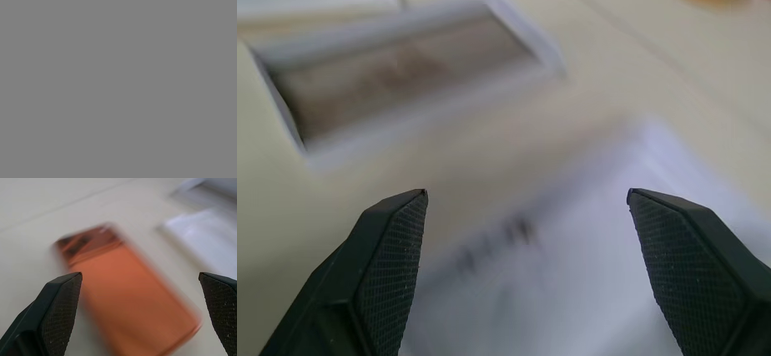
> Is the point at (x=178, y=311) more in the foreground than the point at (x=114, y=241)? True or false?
True
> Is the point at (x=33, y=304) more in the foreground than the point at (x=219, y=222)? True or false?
True
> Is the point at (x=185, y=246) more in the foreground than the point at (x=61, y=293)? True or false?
False
